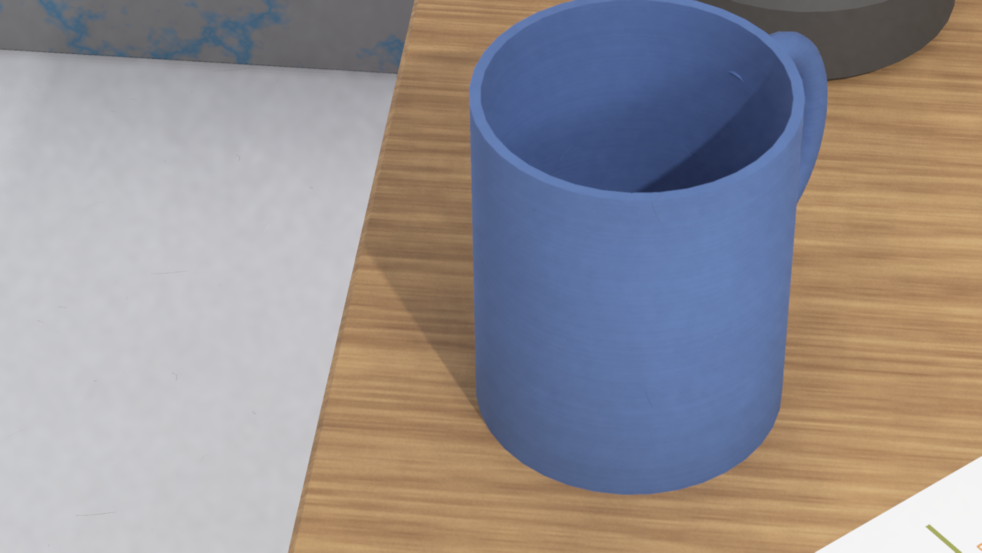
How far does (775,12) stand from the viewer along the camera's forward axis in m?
0.89

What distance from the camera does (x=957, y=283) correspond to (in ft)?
2.73

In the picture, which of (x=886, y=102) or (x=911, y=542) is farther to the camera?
(x=886, y=102)

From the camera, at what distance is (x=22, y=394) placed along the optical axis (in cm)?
183.4

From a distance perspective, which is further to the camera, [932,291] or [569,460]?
[932,291]

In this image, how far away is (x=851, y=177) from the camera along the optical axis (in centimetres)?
87.1

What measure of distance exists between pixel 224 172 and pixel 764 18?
1.15 m

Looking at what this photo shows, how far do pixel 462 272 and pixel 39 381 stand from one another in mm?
1046

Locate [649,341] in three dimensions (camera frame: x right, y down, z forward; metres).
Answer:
(0.041, 0.017, 0.733)

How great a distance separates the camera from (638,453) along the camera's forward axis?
0.76 meters

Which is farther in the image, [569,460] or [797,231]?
[797,231]

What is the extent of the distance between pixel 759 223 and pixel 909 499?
0.322 ft

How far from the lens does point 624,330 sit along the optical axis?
73.0 centimetres

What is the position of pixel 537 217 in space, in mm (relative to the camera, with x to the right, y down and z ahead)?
(12, -15, 716)

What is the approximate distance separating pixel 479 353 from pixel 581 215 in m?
0.09

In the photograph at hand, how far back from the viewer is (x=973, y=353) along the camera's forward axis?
0.81 meters

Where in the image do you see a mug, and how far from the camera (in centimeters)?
(644,283), 71.9 centimeters

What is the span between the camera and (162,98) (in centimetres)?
206.6
